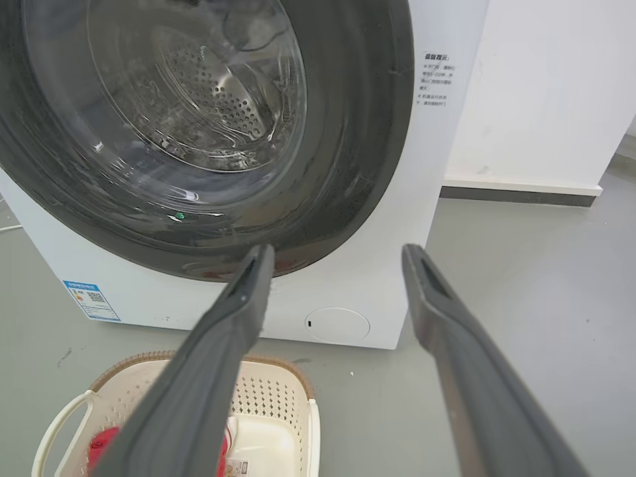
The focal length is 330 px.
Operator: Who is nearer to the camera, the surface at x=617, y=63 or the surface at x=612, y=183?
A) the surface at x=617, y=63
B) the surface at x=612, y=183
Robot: A
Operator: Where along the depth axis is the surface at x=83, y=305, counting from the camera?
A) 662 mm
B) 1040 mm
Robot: A
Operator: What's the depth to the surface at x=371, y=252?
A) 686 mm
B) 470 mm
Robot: B
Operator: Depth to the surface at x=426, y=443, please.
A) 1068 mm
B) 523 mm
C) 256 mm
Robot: B
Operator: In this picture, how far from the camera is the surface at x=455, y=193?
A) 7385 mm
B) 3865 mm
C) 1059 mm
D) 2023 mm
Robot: C
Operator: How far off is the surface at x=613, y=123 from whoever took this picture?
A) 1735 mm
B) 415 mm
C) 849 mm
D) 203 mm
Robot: C
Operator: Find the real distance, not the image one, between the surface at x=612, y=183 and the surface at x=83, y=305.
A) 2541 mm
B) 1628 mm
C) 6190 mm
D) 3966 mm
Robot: B
